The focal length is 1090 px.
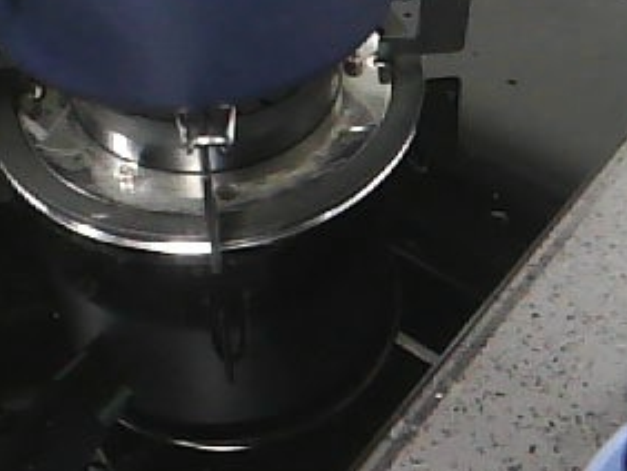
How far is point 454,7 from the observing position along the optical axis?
1.419 feet

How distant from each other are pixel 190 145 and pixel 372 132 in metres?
0.086

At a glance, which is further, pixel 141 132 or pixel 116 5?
pixel 141 132

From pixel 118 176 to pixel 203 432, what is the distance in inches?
4.20

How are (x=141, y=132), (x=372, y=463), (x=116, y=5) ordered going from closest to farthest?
(x=116, y=5) < (x=372, y=463) < (x=141, y=132)

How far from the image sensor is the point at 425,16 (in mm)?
433

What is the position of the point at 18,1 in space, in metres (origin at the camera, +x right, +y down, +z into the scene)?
(-0.091, -0.072, 0.329)

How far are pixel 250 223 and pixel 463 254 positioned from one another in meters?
0.078

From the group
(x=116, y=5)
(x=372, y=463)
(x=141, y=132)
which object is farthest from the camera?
(x=141, y=132)

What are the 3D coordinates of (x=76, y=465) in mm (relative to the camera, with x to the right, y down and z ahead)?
(-73, 70, 346)

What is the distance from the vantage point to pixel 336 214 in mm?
405

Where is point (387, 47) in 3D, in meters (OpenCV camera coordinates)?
(0.031, -0.077, 0.444)

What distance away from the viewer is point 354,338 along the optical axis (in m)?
0.375

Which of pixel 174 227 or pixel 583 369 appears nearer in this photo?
pixel 583 369

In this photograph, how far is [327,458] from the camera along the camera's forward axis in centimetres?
34.7

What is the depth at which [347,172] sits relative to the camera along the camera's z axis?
413mm

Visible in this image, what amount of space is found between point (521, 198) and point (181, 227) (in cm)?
12.9

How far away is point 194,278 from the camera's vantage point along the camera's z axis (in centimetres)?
39.1

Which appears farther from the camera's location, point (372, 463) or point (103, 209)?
point (103, 209)

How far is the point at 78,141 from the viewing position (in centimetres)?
41.7

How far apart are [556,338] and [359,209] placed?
86 millimetres

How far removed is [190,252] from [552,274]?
5.12 inches

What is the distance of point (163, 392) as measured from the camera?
1.188 feet
